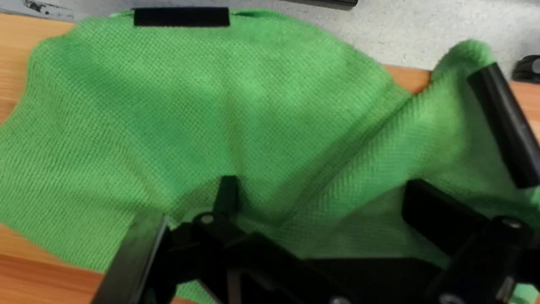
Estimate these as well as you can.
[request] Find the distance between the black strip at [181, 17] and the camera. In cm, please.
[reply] 15
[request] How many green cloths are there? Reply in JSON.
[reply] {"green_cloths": 1}
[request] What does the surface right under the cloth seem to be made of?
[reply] It seems to be made of wood or a wood-look material.
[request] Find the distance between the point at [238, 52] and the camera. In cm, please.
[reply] 15
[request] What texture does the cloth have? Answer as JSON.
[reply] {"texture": "fine ribbed weave"}
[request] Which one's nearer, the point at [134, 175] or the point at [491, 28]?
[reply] point at [134, 175]
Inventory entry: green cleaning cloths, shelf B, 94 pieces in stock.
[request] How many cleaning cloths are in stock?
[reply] 94 pieces
